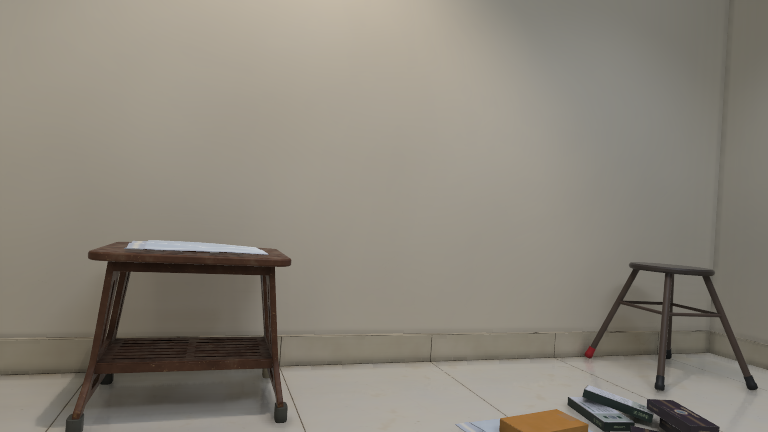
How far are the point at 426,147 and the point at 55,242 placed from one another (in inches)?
52.38

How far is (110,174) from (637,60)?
2290mm

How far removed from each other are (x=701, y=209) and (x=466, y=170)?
1.336 metres

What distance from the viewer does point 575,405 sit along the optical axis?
1.531 metres

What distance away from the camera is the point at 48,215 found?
1541 mm

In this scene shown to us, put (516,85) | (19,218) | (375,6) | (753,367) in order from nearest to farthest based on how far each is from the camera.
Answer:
(19,218)
(375,6)
(516,85)
(753,367)

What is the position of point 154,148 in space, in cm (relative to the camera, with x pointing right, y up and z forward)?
(-77.0, 22.7, 163.7)

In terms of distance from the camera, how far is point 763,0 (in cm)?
233.7

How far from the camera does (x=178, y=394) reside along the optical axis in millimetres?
1442

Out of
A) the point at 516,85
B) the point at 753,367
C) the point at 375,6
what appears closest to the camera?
the point at 375,6

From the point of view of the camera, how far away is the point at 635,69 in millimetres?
2303

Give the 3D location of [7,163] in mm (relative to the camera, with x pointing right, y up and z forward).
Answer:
(-1161, 162, 1504)

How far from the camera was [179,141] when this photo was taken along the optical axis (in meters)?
1.662

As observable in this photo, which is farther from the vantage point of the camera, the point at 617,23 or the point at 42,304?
the point at 617,23

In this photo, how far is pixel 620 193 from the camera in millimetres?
2283

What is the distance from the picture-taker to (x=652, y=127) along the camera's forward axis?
234.1 centimetres

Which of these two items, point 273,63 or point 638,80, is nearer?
point 273,63

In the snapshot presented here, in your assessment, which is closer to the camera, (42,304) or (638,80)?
(42,304)

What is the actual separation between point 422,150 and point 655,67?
129.4 cm

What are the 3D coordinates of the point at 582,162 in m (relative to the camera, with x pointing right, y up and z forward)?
(0.899, 0.242, 2.210)

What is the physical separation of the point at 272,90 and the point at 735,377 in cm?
220.4

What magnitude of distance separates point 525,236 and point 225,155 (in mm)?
1274

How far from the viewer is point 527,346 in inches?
83.22
